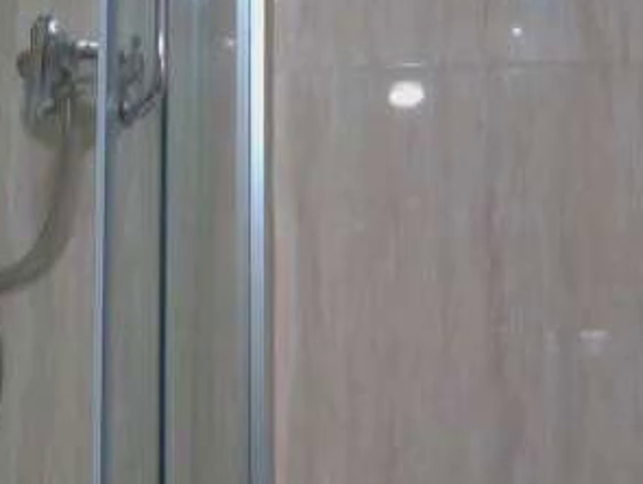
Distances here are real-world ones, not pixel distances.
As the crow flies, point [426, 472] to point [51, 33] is 729 mm.
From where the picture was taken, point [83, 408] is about 1136 mm away.
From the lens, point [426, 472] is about 1089 mm away.
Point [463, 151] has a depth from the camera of 1123 mm.
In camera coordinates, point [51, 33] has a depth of 1096 mm.
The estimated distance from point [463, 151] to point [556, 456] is 390 mm.
